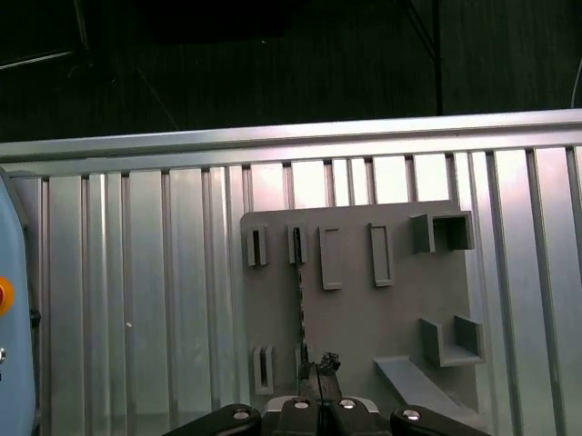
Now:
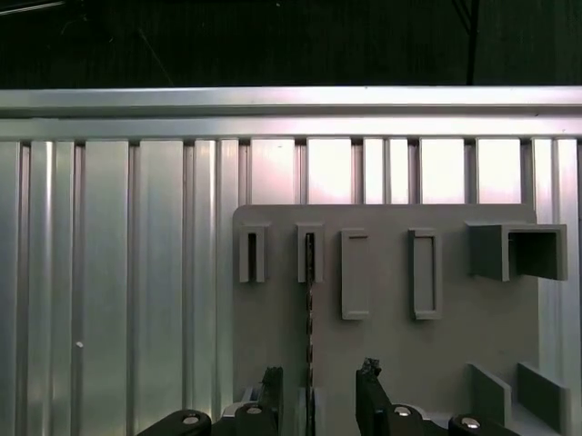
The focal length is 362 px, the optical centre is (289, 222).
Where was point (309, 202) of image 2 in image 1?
[295, 207]
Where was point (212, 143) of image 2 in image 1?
[222, 168]
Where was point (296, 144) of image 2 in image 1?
[284, 166]
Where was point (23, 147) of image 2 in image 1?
[82, 180]
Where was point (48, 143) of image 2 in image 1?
[101, 176]
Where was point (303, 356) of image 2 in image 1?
[296, 317]
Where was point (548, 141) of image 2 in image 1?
[465, 154]
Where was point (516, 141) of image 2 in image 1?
[442, 155]
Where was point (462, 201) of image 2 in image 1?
[407, 200]
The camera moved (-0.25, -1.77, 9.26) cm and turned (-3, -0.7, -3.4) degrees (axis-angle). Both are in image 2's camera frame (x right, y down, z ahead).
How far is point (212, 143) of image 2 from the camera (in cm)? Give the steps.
In image 1: (222, 168)
Lens distortion: small
Without the rotation = (222, 168) rotated by (3, 0.7, 3.4) degrees = (230, 145)
Shift in x = 230 - 212 = 18 px
Pixels from centre = 230 - 289 = -59 px
Depth = (focal length * move right - pixels from centre * move ahead) / shift = (362 * (-0.25) - (-59) * 9.26) / 18 = (-90.5 - (-546.34)) / 18 = 455.84 / 18 = 25.3 cm
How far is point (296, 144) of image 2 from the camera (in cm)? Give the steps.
In image 1: (284, 166)
Lens distortion: small
Without the rotation = (284, 166) rotated by (3, 0.7, 3.4) degrees = (292, 146)
Shift in x = 292 - 296 = -4 px, too small to triangulate
Depth: about 25.5 cm
